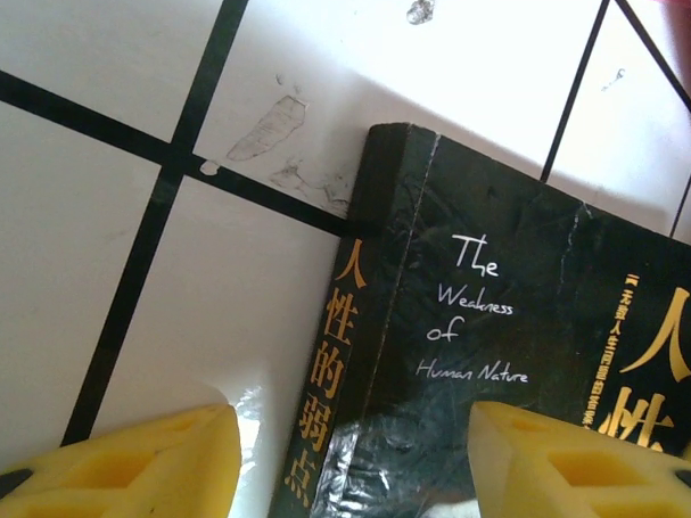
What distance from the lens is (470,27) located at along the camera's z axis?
0.105m

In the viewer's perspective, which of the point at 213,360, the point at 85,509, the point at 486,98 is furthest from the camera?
the point at 486,98

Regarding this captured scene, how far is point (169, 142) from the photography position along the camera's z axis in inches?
2.89

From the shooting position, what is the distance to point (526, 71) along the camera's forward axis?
4.67 inches

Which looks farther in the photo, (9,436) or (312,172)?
(312,172)

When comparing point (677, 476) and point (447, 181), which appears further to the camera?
point (447, 181)

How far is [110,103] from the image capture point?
0.068 m

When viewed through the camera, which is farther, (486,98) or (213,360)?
(486,98)

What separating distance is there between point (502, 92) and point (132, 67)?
3.45 inches

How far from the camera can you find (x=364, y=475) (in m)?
0.093

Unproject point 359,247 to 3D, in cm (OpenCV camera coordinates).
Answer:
(0.3, -0.2, 9.0)

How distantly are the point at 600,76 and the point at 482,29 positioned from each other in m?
0.056

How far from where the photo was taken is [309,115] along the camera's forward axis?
86mm

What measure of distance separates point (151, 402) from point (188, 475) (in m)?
0.017

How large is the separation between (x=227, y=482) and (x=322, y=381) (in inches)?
1.05

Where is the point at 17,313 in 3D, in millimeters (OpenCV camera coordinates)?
(-49, 8, 66)

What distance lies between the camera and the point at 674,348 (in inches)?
6.00

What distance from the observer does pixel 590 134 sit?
14.1cm

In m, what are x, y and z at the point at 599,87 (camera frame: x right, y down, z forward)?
(0.079, -0.053, 0.139)

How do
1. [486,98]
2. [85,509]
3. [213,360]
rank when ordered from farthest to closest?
[486,98], [213,360], [85,509]

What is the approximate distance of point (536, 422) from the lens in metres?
0.080

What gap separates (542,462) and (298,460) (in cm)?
5.0

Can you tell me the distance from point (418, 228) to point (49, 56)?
0.215 feet
